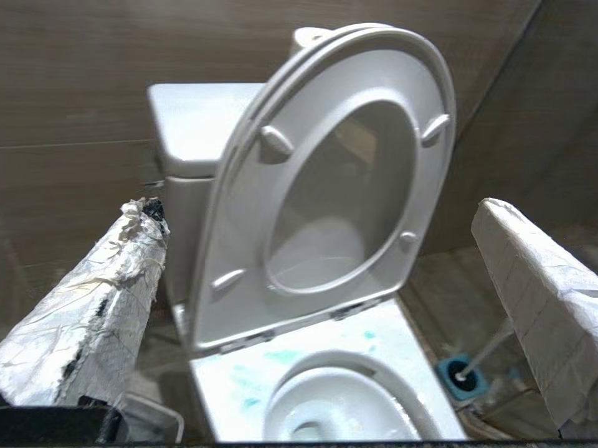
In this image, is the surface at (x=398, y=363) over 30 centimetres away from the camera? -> Yes.
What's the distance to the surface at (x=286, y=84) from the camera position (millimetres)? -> ~405 millimetres.
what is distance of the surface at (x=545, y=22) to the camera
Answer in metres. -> ~0.826 metres.
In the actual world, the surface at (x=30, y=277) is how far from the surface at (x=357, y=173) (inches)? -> ~30.9 inches.
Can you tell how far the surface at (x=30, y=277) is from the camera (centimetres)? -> ~88.4 centimetres.
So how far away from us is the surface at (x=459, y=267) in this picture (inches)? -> ~55.4 inches.
